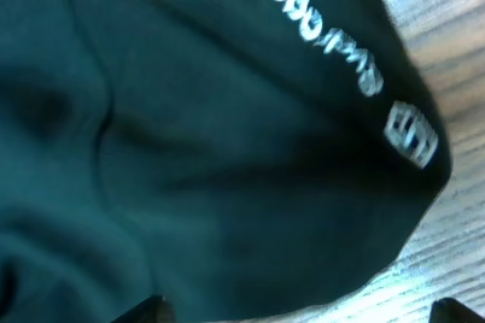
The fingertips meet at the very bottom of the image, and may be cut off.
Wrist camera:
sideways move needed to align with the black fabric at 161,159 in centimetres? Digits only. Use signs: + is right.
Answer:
-5.4
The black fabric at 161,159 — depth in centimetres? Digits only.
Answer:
15.1
